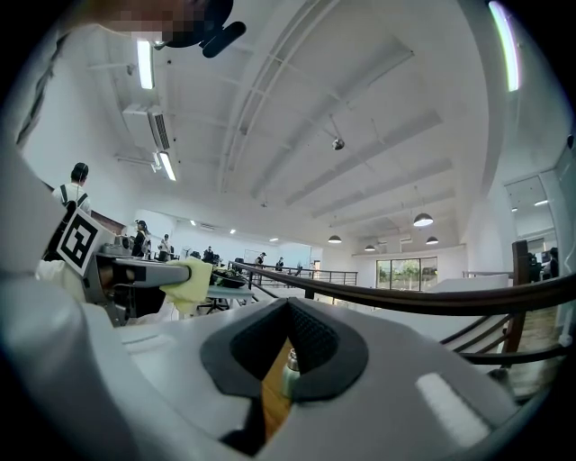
Taking depth into account, the spot at pixel (360, 174) and the spot at pixel (181, 124) are 4.63m apart.
The distance between the camera and the spot at pixel (181, 124) comes out to 2.02m.
In this photo, of the spot at pixel (409, 198) and the spot at pixel (335, 218), the more distant one is the spot at pixel (335, 218).
In camera coordinates, the spot at pixel (291, 202) has a depth of 5.32m.
Straight-line distance, the spot at pixel (409, 198) to the spot at pixel (335, 218): 3.12m.
By my estimate, the spot at pixel (351, 159) is 3.13m from the camera.
Between the spot at pixel (408, 278) and the spot at pixel (360, 174), the one closer to the camera is the spot at pixel (360, 174).
